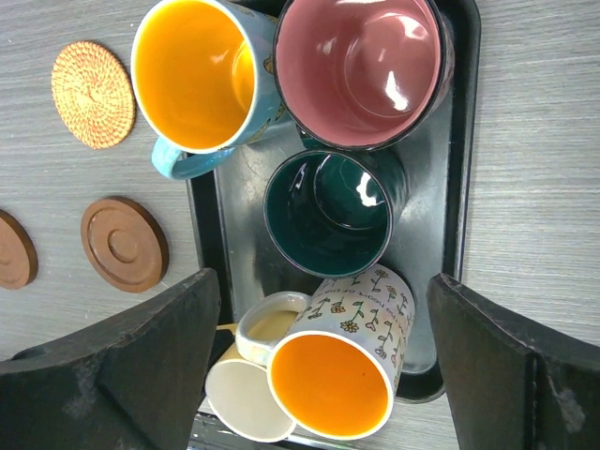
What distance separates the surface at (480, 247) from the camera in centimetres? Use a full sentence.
The distance between the lens and the surface at (480, 247) is 31.4cm.

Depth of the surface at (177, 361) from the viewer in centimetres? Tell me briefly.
The surface at (177, 361) lies at roughly 10.9cm from the camera.

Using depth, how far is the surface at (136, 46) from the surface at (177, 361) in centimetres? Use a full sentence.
From the surface at (136, 46) to the surface at (177, 361) it is 20.3cm.

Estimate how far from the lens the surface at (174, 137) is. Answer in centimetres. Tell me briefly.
The scene depth at the surface at (174, 137) is 25.6cm.

